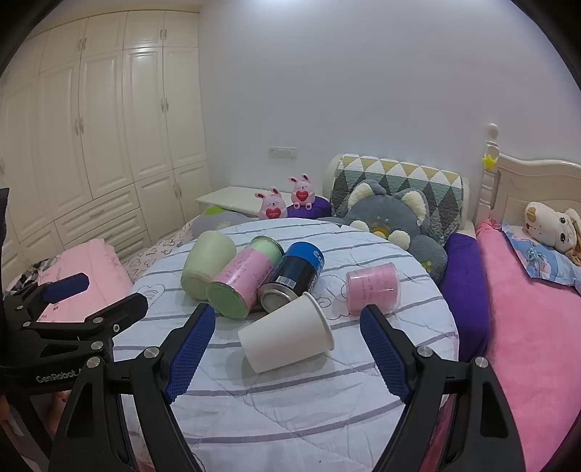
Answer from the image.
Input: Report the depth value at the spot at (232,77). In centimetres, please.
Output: approx. 136.5 cm
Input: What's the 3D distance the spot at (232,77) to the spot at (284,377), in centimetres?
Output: approx. 194.6 cm
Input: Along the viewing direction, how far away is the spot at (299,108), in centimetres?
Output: approx. 121.6 cm
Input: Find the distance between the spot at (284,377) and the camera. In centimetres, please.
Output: approx. 21.3 cm
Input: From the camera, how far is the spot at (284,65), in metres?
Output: approx. 1.101 m
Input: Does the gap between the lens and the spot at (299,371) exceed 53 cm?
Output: no
